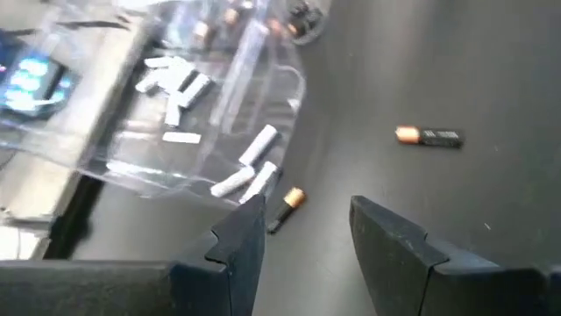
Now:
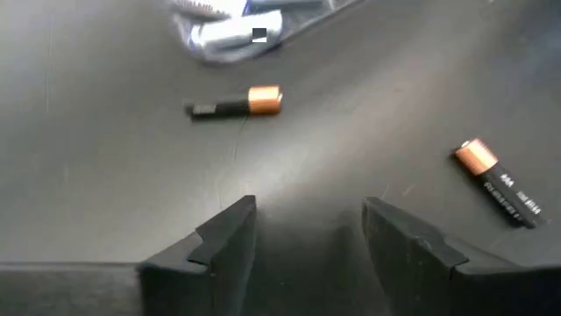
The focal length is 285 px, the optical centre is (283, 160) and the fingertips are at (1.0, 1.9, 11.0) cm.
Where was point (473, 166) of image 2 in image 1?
[412, 140]
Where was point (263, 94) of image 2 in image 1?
[292, 195]
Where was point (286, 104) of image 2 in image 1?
[306, 191]
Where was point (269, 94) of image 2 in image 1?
[294, 193]
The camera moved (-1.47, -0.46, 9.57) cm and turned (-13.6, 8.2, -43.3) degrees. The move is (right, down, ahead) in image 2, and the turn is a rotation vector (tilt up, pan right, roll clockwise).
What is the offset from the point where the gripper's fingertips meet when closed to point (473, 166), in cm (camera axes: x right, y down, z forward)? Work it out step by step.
Same point in image 1: (412, 140)
Lens distortion: small
Corrected for the turn = (412, 140) rotated by (13.6, -8.2, 43.3) degrees = (373, 156)
Parallax in x = 373 - 473 = -100 px
Pixels from centre = 373 - 283 = 90 px
Depth = (focal length · move right - pixels from centre · move ahead) / parallax = (285 · (-1.47) - 90 · 9.57) / (-100) = (-418.95 - 861.3) / (-100) = -1280.25 / (-100) = 12.8 cm
Right of the camera ≈ 8.7 cm
Down from the camera ≈ 0.3 cm
From the fingertips = (right, down, depth) - fingertips = (8.7, 0.3, 12.8) - (1.0, 1.9, 11.0) = (7.7, -1.6, 1.8) cm
Between the fingers? no
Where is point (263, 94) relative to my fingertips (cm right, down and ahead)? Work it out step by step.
Same point in image 1: (292, 195)
Lens distortion: small, but there's too little parallax to triangulate reliably
Depth ≈ 13.0 cm
Right of the camera = (x - centre x) · depth / focal length = (263 - 283) · 13.0 / 285 = -0.9 cm
Down from the camera = (y - centre y) · depth / focal length = (94 - 160) · 13.0 / 285 = -3.0 cm
From the fingertips = (right, down, depth) - fingertips = (-0.9, -3.0, 13.0) - (1.0, 1.9, 11.0) = (-1.9, -4.9, 2.0) cm
Between the fingers? no
